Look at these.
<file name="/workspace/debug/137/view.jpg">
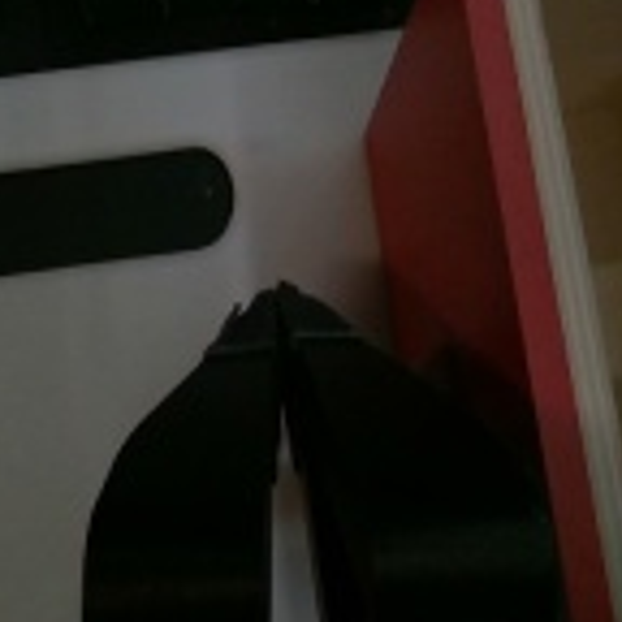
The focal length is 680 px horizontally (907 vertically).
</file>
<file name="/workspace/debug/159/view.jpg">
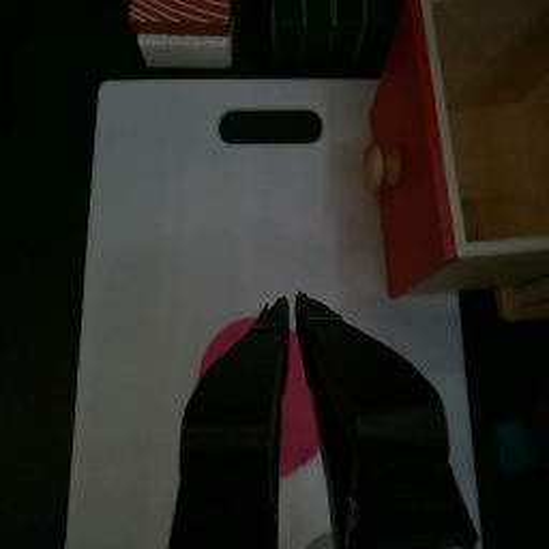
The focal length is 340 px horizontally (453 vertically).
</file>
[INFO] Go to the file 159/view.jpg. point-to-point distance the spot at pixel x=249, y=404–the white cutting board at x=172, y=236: 0.20 meters
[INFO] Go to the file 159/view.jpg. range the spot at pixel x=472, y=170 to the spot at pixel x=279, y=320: 0.22 meters
